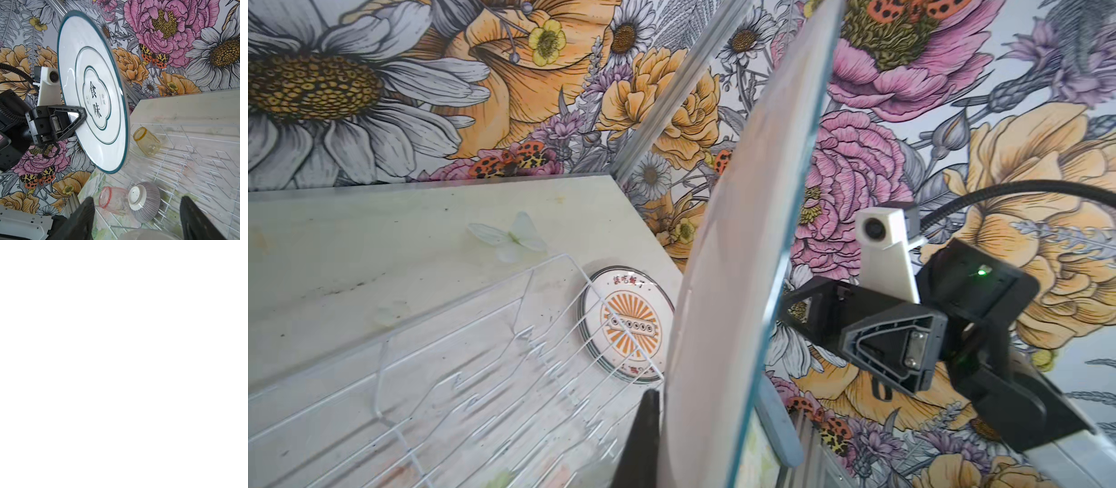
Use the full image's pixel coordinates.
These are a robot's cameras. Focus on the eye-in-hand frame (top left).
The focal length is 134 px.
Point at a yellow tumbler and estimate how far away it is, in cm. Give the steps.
Location: (146, 143)
Edge pixels: (136, 130), (156, 152)
Span in pixels = √((156 - 136)² + (152 - 130)²) = 30 px
Real span ≈ 11.2 cm
Distance = focal length · real span / span in pixels = 134 · 11.2 / 30 = 50.0 cm
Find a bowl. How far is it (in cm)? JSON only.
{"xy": [144, 201], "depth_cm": 38.4}
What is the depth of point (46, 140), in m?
0.259
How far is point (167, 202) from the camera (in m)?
0.411
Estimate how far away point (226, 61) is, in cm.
45.4
